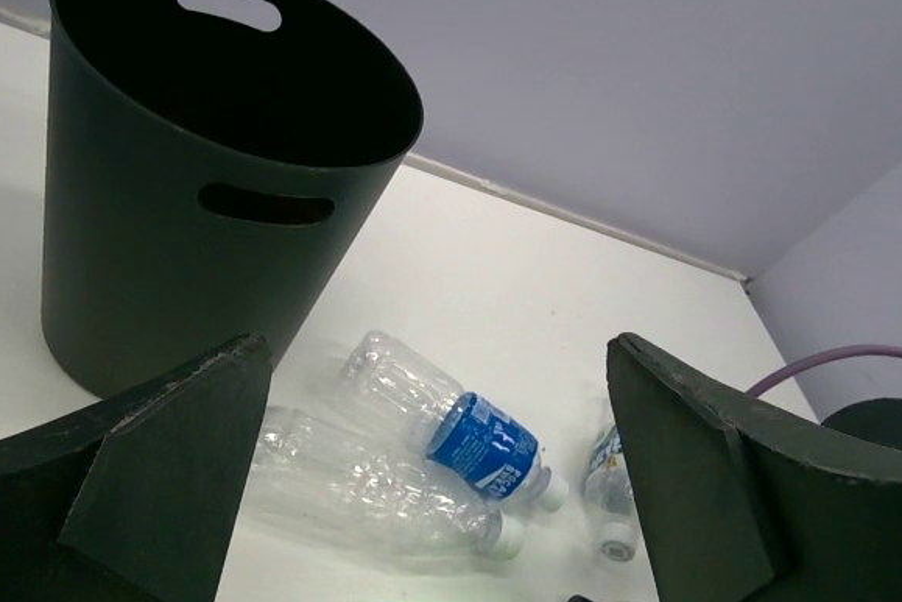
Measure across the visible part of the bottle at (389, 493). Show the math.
Real span ≈ 6.8 cm
Opposite edges: (376, 547), (400, 452)
Span in pixels = √((400 - 376)² + (547 - 452)²) = 98 px
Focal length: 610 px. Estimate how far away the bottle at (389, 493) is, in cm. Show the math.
Distance = focal length × real span / span in pixels = 610 × 6.8 / 98 = 42.3 cm
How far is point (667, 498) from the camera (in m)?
0.110
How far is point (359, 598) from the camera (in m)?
0.405
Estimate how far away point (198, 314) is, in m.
0.338
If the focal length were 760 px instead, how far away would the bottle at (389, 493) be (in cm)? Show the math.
Distance = focal length × real span / span in pixels = 760 × 6.8 / 98 = 52.7 cm
